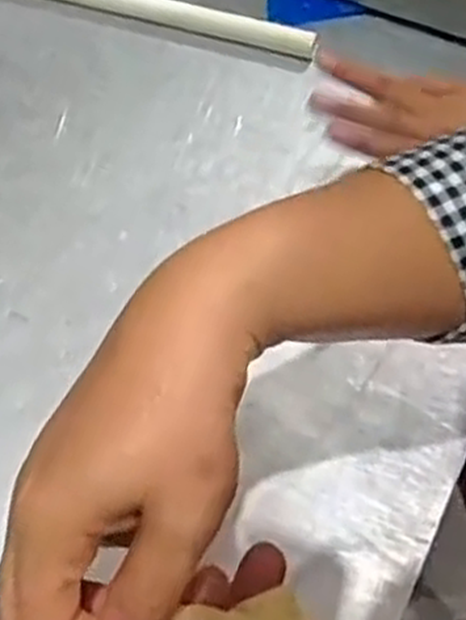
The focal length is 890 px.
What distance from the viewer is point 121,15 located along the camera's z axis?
2.298ft

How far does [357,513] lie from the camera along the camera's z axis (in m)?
0.524

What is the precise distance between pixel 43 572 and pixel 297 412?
11.16 inches

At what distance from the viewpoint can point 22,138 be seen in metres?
0.653

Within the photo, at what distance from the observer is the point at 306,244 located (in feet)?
0.992

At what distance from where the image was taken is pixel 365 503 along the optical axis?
527 mm

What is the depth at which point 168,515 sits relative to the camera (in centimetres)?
28.3

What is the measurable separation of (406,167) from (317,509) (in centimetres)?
24.8

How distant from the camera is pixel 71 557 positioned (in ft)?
0.938

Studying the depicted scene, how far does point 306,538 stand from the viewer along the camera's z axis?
1.700 feet

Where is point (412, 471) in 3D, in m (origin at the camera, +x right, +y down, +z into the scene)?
(0.100, 0.087, 0.537)

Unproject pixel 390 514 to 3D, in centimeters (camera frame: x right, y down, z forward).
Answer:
(8.5, 10.7, 52.4)

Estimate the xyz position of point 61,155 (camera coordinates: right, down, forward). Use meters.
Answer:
(-0.127, -0.114, 0.646)

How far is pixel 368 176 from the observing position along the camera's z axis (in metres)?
0.335

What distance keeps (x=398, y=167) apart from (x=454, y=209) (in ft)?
0.086

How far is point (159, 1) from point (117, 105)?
0.327ft
